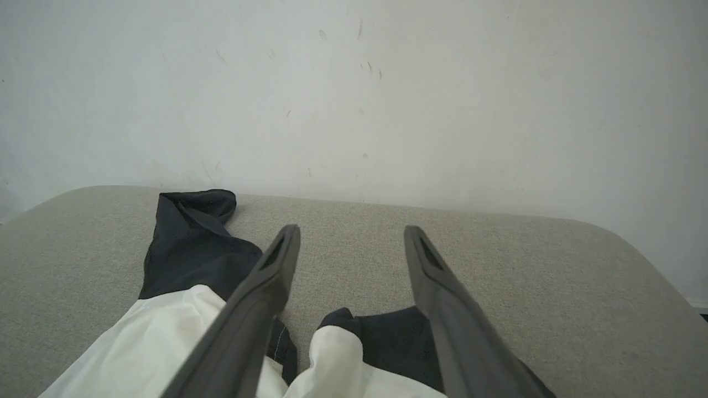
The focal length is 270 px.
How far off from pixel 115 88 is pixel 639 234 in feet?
3.683

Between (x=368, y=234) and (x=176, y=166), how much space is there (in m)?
0.542

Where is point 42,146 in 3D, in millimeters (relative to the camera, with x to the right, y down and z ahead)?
(-855, -143, 721)

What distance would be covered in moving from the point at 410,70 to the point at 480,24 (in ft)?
0.377

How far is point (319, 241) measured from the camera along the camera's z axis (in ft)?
1.227

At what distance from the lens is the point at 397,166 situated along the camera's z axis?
543mm

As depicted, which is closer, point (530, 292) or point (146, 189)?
point (530, 292)

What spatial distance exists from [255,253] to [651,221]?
70.8cm

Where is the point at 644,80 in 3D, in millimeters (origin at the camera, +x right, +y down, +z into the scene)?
(434, -173, 380)

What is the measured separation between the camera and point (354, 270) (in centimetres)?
32.5

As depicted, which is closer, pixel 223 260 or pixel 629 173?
pixel 223 260

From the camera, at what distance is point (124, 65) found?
0.545 metres

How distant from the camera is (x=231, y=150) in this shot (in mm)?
606

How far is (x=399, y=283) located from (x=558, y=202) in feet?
1.337

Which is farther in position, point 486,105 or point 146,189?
point 146,189

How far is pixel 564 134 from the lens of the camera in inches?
17.53

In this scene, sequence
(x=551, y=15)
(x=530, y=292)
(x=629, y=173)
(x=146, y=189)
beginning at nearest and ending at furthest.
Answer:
(x=530, y=292), (x=551, y=15), (x=629, y=173), (x=146, y=189)

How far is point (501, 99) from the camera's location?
0.437 m

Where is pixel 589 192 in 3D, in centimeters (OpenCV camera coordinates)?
(43.7, -0.9, 49.0)

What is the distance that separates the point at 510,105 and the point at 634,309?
0.318m

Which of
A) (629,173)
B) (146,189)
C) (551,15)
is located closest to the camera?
(551,15)

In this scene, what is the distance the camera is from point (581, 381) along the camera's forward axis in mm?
220

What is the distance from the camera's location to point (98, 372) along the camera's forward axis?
230mm
